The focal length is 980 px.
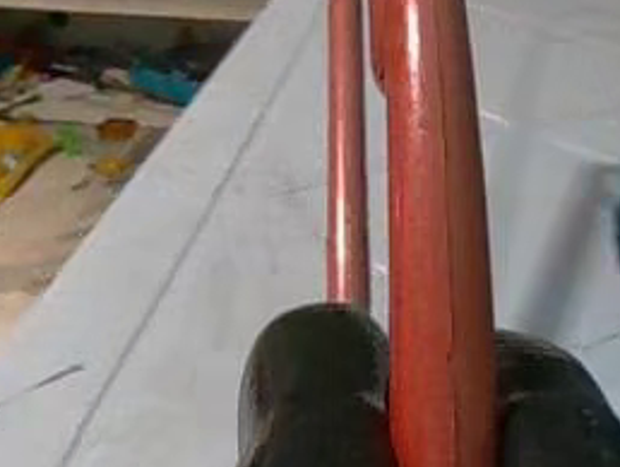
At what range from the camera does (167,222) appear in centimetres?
29.6

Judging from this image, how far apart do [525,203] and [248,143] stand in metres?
0.100

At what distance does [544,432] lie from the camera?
0.068m

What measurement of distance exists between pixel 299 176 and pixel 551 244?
0.087 meters

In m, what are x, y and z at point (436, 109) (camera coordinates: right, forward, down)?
(0.011, 0.082, -0.010)

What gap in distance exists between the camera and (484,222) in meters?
0.078

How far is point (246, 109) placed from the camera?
1.243 ft

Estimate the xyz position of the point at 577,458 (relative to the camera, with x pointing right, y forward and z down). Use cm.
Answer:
(1.8, 6.5, 1.5)

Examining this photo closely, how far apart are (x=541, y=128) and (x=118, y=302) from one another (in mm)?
187

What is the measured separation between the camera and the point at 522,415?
70 millimetres

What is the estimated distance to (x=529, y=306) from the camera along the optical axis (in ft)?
0.843

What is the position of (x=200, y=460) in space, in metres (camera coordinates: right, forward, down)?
(-0.022, 0.202, 0.047)

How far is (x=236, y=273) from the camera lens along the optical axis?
0.887ft

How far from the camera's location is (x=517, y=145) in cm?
35.4

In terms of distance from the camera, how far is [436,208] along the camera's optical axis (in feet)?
0.251

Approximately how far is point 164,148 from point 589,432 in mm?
287

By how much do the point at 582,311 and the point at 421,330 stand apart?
195mm

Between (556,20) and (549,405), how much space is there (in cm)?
46.1
